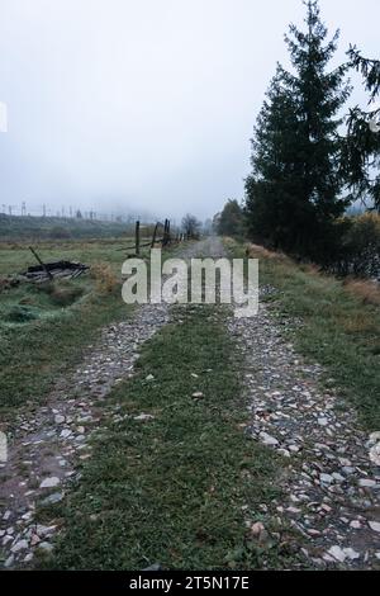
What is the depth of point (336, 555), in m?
3.265
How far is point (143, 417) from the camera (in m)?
5.402
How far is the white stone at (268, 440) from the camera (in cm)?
489.1
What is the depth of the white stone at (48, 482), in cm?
415.2
